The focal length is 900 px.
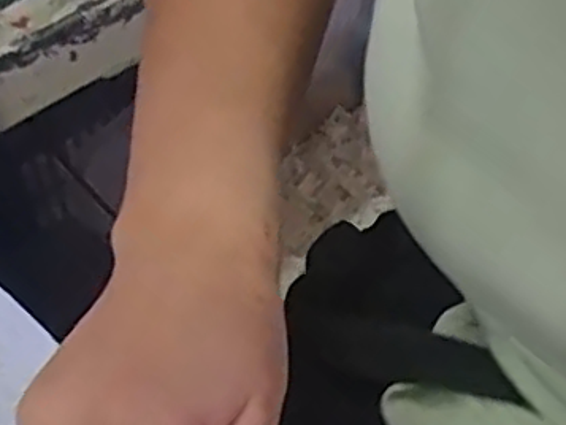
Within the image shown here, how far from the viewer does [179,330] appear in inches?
9.81

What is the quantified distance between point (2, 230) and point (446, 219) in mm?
782

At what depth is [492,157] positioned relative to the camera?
0.252 metres

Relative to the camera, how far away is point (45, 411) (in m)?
0.241

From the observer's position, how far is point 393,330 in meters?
0.402

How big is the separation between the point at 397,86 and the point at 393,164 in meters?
0.024

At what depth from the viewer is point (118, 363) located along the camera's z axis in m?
0.241

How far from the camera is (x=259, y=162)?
308 mm

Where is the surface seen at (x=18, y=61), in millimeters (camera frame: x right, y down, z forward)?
(-152, -86, 525)

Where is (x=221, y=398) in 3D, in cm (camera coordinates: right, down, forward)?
(-1.7, 5.1, 24.1)

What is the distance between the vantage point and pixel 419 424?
1.239 feet

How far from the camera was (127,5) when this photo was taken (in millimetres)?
562

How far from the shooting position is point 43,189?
1008 mm

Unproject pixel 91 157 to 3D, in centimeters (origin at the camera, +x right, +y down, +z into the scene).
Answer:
(-19.3, -5.4, 91.4)
